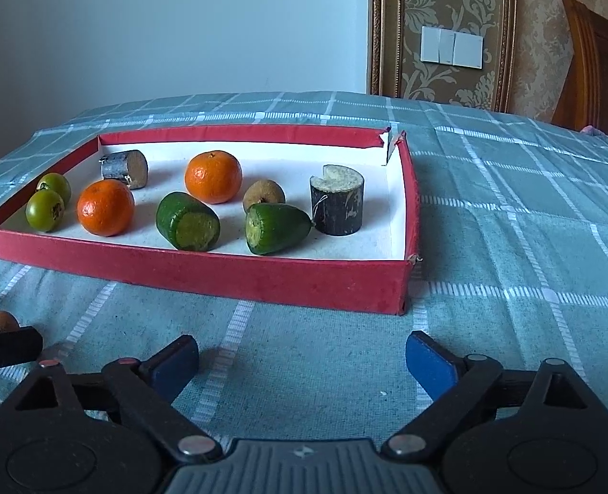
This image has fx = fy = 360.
Euclidean the spot at pixel (312, 144)–the spot at pixel (74, 202) (cm) ... 23.0
the spot at pixel (140, 355) z-depth (cm) ... 15.6
the spot at pixel (74, 202) observed depth (cm) ... 28.1
further back: the spot at pixel (287, 370) or the spot at pixel (527, 235) ... spot at pixel (527, 235)
lens-to-spot at pixel (263, 290) distance (cm) ... 17.7
the spot at pixel (312, 144) camera distance (cm) ... 32.0
depth of the spot at pixel (360, 49) (cm) ... 77.7
